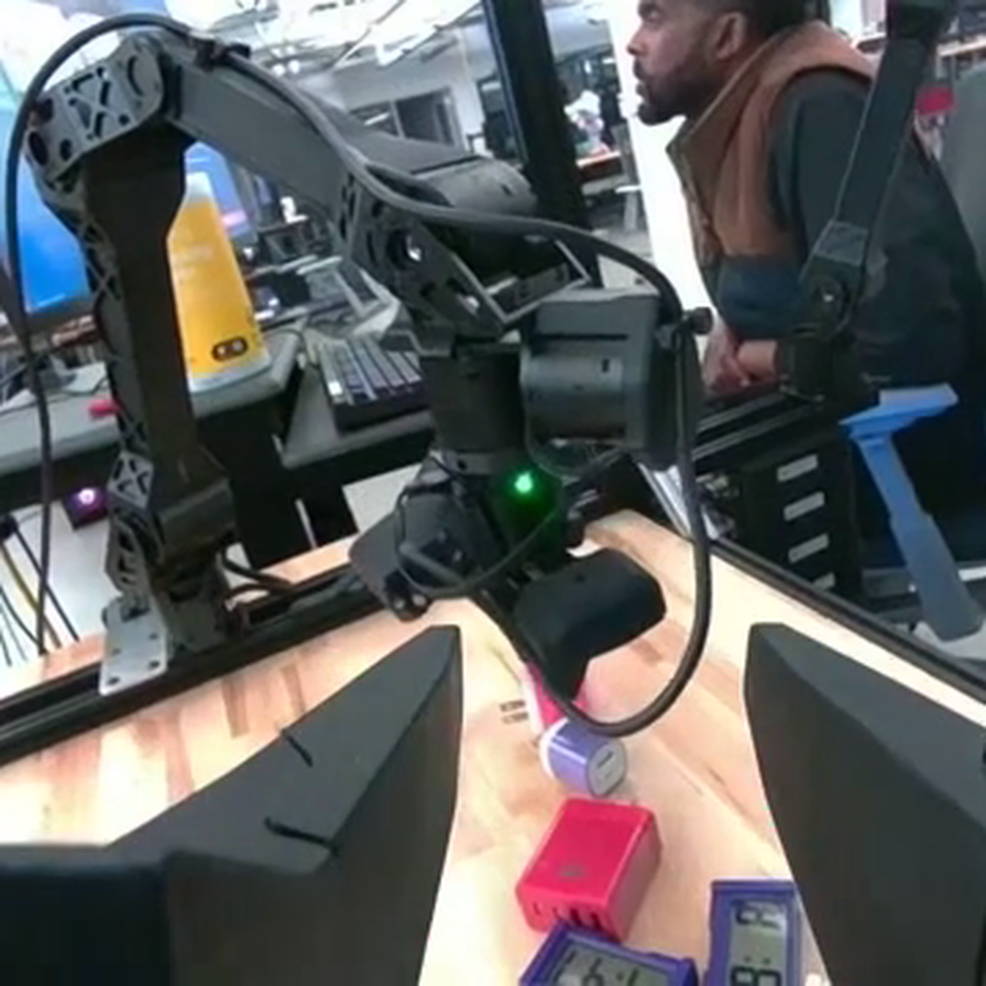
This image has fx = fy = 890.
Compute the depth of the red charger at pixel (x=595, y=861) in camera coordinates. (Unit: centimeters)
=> About 38.0 centimeters.
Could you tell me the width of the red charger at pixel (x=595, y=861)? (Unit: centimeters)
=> About 4.8 centimeters.
